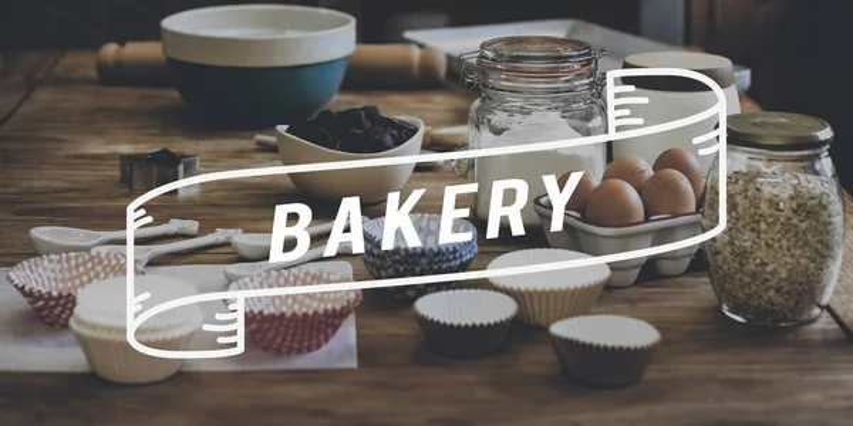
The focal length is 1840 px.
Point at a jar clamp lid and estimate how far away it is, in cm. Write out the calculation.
Position in the image: (532, 64)
Opposite edges: (459, 64), (597, 64)
Span in the image = 597 - 459 = 138 px
True span ≈ 11.4 cm
Distance from the camera = focal length · true span / span in the image = 1840 · 11.4 / 138 = 152.0 cm
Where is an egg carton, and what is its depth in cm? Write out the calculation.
Position in the image: (626, 242)
Opposite edges: (542, 229), (695, 250)
Span in the image = √((695 - 542)² + (250 - 229)²) = 154 px
True span ≈ 12.0 cm
Distance from the camera = focal length · true span / span in the image = 1840 · 12.0 / 154 = 143.4 cm
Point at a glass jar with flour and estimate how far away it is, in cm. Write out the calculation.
Position in the image: (533, 112)
Opposite edges: (505, 225), (552, 37)
Span in the image = √((552 - 505)² + (225 - 37)²) = 194 px
True span ≈ 16.2 cm
Distance from the camera = focal length · true span / span in the image = 1840 · 16.2 / 194 = 153.6 cm
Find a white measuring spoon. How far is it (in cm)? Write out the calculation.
Position in the image: (100, 237)
Opposite edges: (31, 242), (198, 227)
Span in the image = √((198 - 31)² + (242 - 227)²) = 168 px
True span ≈ 13.6 cm
Distance from the camera = focal length · true span / span in the image = 1840 · 13.6 / 168 = 149.0 cm
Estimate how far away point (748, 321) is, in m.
1.357
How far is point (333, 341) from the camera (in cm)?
132.3
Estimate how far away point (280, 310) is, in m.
1.284
